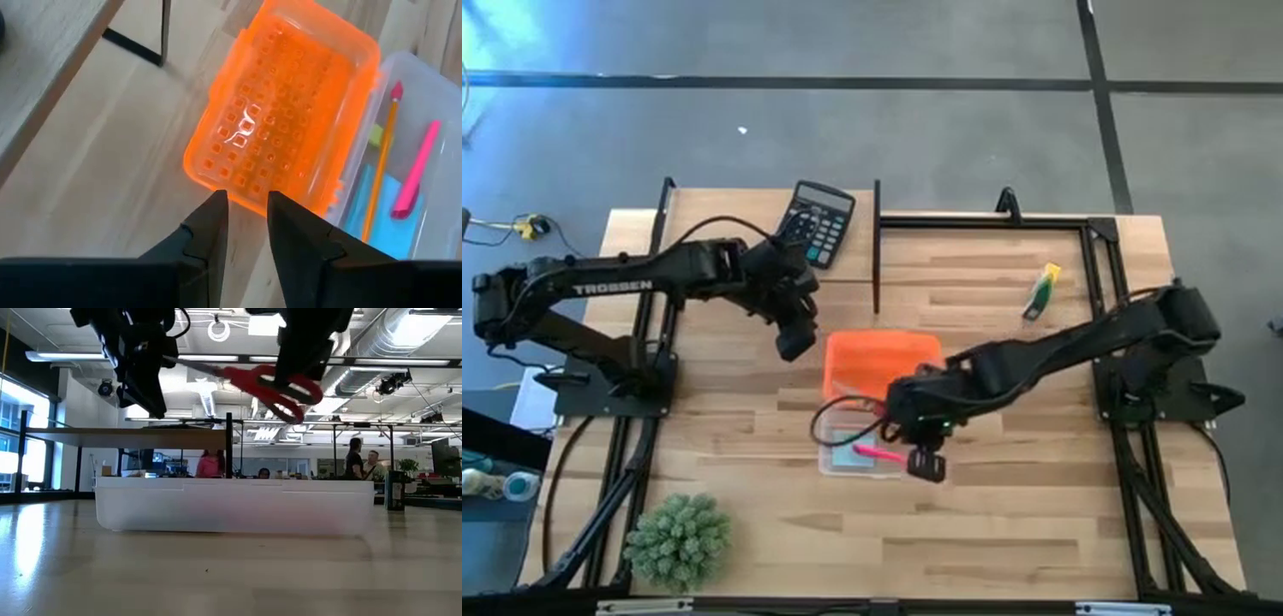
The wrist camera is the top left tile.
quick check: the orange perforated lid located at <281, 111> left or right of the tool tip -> right
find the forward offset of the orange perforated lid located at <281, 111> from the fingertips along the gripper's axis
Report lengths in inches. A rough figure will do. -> 7
